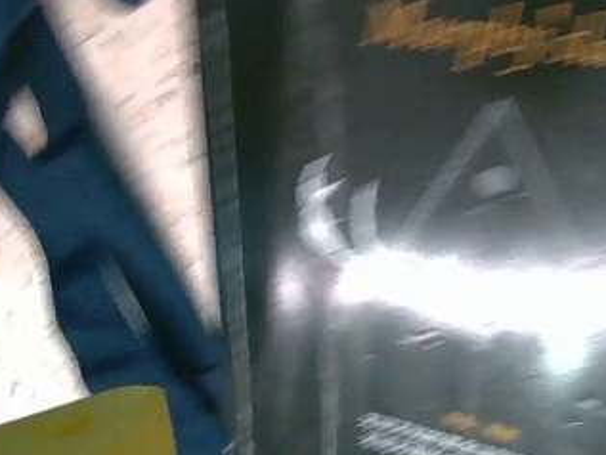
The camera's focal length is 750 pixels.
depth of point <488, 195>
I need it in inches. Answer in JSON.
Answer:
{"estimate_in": 6.1}
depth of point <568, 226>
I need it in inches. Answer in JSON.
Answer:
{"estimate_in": 5.9}
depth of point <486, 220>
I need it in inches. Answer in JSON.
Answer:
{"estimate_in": 6.2}
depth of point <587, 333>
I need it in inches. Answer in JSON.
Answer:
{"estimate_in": 6.3}
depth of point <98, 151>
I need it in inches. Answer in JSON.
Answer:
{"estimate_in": 8.4}
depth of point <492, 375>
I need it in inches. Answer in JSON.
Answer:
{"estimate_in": 6.9}
